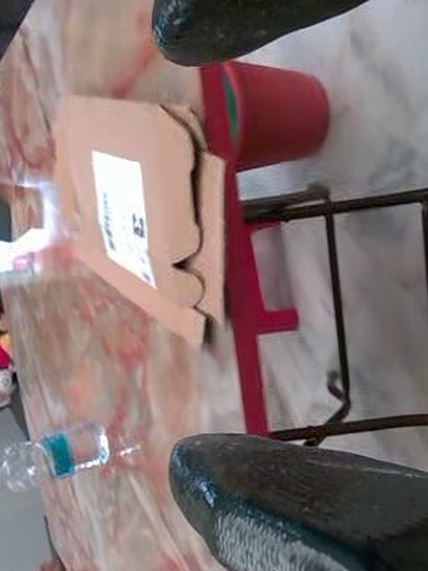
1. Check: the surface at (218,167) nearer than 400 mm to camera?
Yes.
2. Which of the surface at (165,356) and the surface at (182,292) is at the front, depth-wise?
The surface at (182,292).
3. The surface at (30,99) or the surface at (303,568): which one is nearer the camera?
The surface at (303,568).
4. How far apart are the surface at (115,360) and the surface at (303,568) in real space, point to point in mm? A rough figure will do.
506 mm.
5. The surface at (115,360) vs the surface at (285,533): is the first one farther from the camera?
Yes.
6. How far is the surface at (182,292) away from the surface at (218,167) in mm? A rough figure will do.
100 mm.
